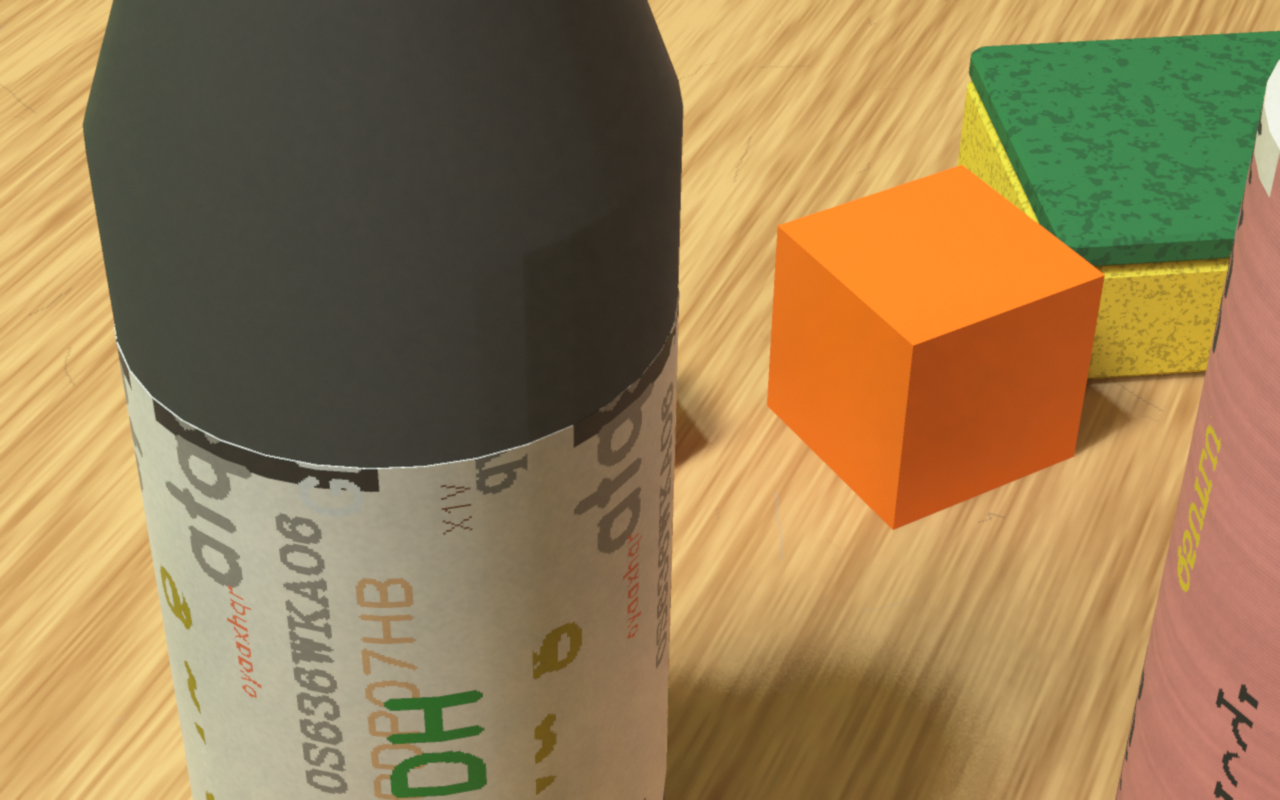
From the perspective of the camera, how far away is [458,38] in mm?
197

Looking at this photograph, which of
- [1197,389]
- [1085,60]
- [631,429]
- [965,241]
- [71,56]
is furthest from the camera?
[71,56]

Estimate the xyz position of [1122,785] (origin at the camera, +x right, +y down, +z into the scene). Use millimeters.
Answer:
(68, 54, 313)

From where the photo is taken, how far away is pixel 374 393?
0.210m

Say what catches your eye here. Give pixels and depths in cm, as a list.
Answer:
- block (930,342): 36.0 cm

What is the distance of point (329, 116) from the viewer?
197mm

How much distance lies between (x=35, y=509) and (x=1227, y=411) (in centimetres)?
21.3

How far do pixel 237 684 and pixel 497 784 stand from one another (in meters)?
0.031

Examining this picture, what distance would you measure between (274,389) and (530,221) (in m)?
0.030

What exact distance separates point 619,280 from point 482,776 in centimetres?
6.2

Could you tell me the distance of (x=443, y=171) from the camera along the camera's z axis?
0.200 meters

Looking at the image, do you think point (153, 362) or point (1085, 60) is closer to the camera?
point (153, 362)

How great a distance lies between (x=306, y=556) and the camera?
0.737 ft

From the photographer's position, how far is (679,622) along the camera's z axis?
0.365 m

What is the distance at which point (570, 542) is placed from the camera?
231 millimetres

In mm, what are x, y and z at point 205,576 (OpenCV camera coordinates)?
(-46, 19, 234)

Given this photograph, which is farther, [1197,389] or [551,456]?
[1197,389]

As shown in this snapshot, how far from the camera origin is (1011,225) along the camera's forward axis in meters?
0.386
